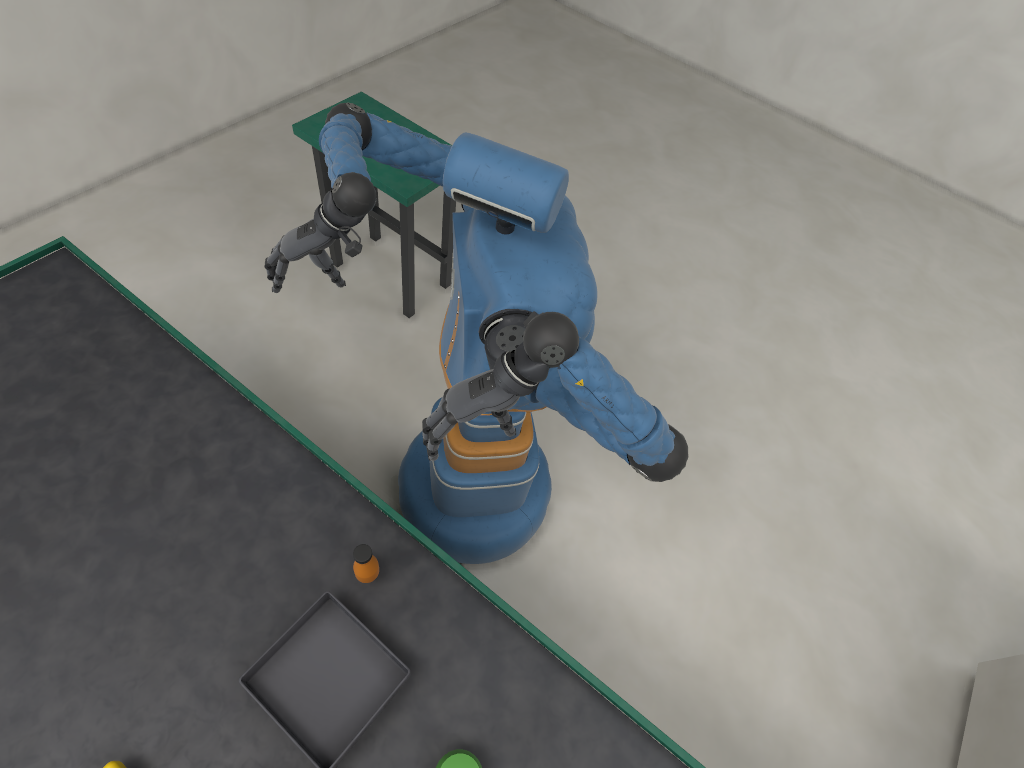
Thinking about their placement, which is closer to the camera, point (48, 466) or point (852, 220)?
point (48, 466)

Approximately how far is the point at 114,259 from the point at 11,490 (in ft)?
6.113

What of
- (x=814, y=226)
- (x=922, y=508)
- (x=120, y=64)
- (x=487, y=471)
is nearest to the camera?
(x=487, y=471)

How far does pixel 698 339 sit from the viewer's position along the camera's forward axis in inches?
112.52

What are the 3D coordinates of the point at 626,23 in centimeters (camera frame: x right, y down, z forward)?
(91.1, -286.7, 455.2)

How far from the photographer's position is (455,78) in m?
3.903

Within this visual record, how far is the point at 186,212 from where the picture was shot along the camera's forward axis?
2.872m

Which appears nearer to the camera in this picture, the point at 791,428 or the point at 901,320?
the point at 791,428

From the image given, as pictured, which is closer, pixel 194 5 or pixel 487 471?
pixel 487 471

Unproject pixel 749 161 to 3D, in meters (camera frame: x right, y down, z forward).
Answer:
(1.585, -1.485, 3.819)

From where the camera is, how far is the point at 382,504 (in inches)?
48.71

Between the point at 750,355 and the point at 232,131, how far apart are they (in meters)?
3.103

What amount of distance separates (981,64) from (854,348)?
2093 mm

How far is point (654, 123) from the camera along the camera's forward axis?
3924 millimetres

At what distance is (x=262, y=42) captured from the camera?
317.2 centimetres

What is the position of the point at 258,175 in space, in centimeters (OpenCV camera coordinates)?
(-137.1, -112.8, 309.5)

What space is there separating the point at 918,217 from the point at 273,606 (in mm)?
4327

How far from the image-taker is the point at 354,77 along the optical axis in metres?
3.745

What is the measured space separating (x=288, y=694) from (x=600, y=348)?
2041 millimetres

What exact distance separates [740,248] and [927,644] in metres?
2.116

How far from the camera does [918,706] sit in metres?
2.019

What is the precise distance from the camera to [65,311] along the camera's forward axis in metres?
1.424

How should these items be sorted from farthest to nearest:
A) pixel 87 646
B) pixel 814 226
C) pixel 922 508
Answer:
pixel 814 226
pixel 922 508
pixel 87 646
